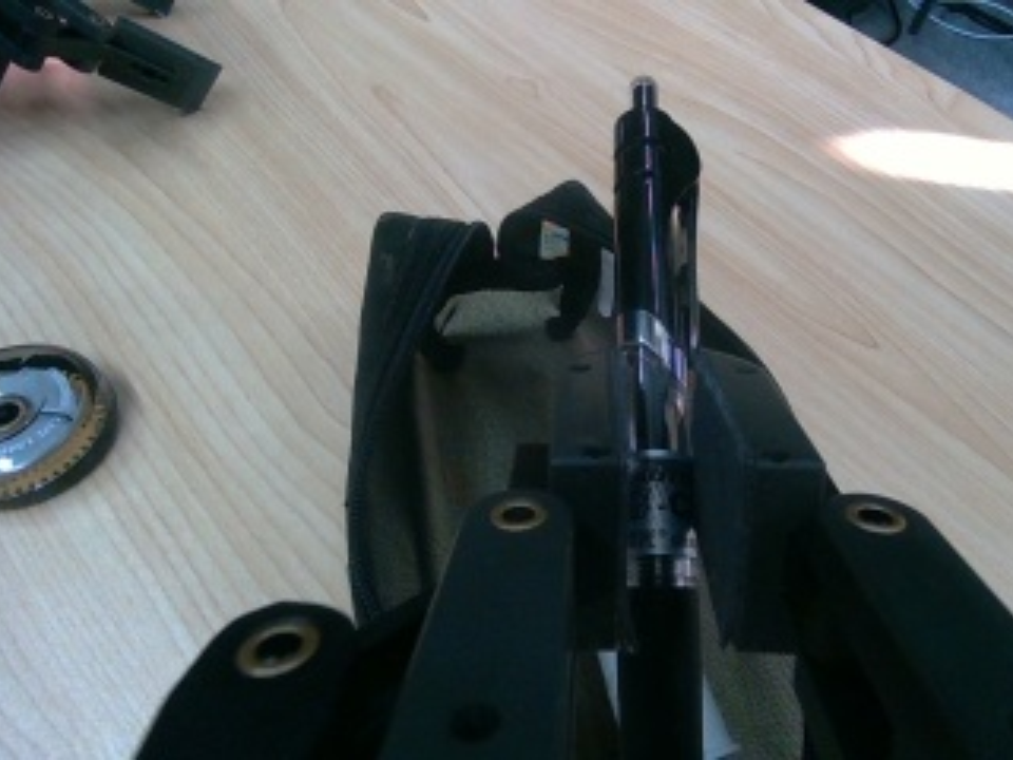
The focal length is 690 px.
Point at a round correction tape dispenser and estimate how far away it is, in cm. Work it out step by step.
Position in the image: (17, 413)
Edges: (17, 346), (17, 505)
Apparent span = 505 − 346 = 159 px
Physical span ≈ 4.7 cm
Depth = focal length × physical span / apparent span = 690 × 4.7 / 159 = 20.4 cm
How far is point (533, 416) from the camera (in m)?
0.23
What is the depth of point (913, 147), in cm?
32.8
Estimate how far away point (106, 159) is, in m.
0.27
